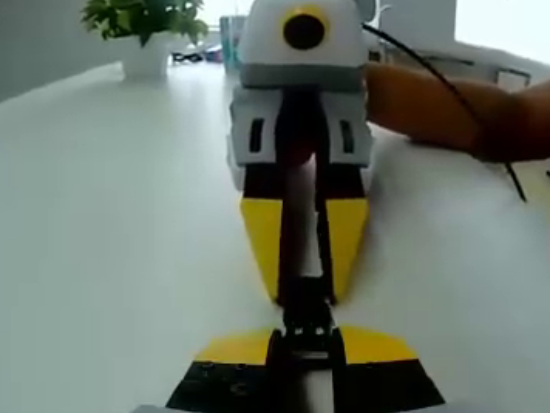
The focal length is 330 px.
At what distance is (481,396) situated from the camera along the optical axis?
95 mm

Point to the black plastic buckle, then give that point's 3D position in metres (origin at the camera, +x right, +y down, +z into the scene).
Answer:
(308, 322), at (0.014, 0.050, 0.134)

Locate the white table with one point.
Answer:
(20, 283)

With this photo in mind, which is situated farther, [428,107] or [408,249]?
[428,107]

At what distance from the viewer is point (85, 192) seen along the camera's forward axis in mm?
243

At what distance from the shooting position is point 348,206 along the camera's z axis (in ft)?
0.524

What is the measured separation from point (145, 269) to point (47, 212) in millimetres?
121

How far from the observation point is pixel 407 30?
6.352 feet

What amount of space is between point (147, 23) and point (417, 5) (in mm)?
2014

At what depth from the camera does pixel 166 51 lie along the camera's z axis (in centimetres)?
80.3

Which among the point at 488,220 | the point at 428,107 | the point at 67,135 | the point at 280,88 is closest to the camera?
the point at 280,88

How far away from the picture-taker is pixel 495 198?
23.2 cm

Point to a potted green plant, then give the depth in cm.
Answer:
(149,13), 67.5 cm

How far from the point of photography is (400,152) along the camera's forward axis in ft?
1.036

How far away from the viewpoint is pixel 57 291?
0.147 meters

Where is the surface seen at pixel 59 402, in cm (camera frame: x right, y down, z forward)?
(-8.8, 8.1, 9.3)

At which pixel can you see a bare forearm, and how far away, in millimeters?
(484,113), 274 millimeters

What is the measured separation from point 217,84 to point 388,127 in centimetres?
45.9

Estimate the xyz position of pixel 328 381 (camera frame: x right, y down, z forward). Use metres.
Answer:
(0.019, 0.067, 0.112)

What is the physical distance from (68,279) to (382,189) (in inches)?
8.95

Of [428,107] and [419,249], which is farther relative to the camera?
[428,107]
